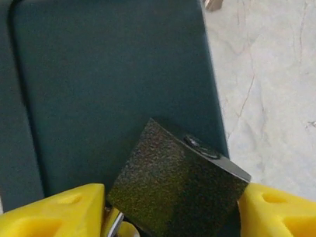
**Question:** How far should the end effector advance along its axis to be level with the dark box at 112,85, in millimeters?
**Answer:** 19 mm.

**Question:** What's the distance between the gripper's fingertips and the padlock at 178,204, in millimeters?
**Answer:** 12 mm.

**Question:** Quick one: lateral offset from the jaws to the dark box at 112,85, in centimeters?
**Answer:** 1.9 cm to the left.

